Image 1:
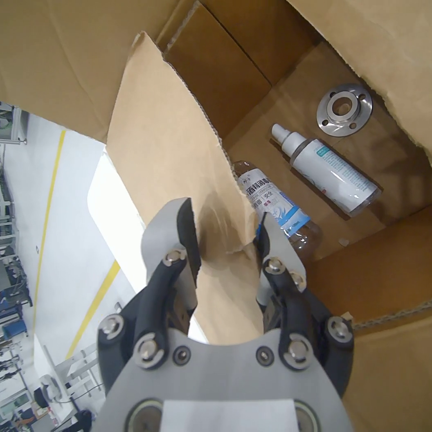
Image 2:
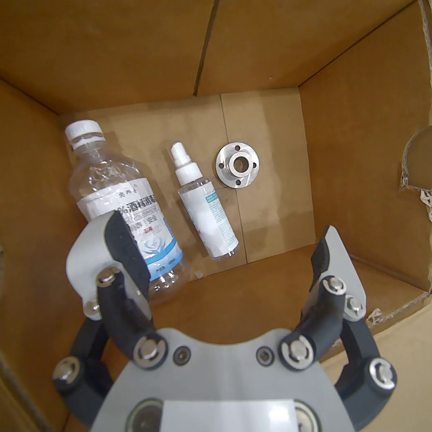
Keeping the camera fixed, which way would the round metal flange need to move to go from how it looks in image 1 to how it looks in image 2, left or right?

left

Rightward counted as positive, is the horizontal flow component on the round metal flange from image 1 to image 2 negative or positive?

negative

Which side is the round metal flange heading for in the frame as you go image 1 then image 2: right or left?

left

